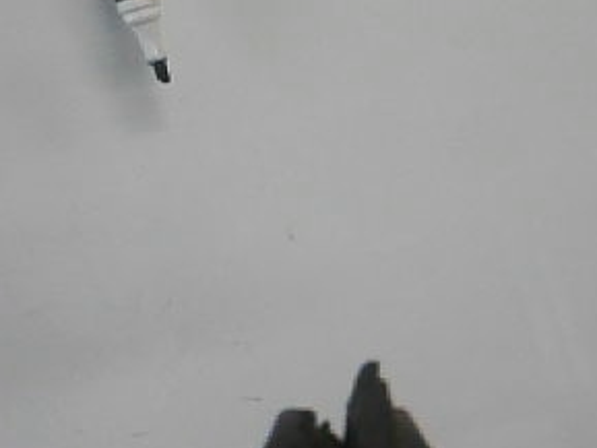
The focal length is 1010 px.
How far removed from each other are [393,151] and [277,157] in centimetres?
4.6

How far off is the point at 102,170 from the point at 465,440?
19.0cm

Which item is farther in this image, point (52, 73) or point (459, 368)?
point (459, 368)

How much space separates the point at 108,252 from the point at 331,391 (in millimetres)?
107

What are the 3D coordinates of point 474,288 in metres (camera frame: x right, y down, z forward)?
(0.073, 0.027, 0.417)

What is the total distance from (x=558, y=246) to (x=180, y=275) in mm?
156

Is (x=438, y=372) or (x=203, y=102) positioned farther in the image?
(x=438, y=372)

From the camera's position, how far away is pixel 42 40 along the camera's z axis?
377 mm

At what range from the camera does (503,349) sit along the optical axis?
1.392 feet

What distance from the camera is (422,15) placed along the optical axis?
391 mm

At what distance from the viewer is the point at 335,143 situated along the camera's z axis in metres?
0.397

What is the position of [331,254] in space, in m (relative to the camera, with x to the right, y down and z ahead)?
(0.013, 0.013, 0.407)

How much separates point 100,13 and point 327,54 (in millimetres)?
85

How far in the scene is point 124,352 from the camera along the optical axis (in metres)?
0.406

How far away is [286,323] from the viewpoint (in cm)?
41.1

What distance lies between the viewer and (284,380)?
16.39 inches

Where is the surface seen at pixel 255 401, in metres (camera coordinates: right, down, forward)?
(-0.018, 0.073, 0.417)

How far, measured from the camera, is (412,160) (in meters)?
0.402

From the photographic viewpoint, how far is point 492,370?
426 mm

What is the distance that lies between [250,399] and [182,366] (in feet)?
0.103
